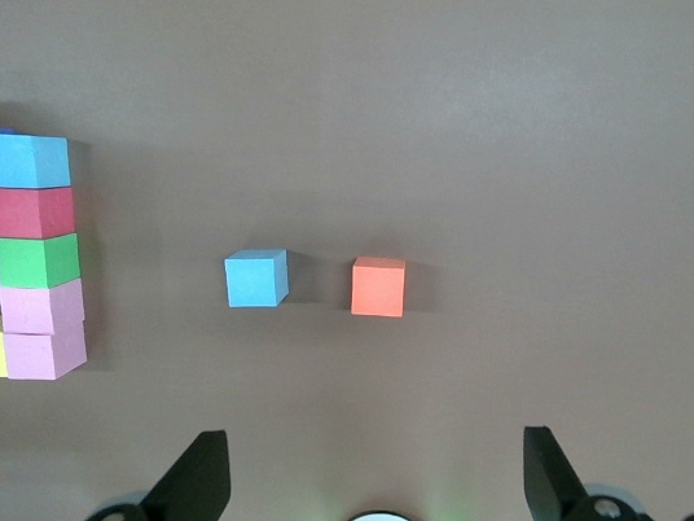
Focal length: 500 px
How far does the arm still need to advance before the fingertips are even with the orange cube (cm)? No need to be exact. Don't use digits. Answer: Forty-three centimetres
